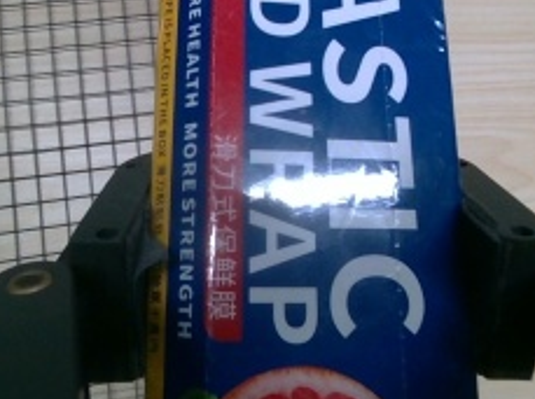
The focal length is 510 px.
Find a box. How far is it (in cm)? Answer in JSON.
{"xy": [309, 341], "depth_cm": 7.4}
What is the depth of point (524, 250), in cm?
7.1
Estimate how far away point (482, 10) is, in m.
0.295
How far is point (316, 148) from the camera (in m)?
0.082
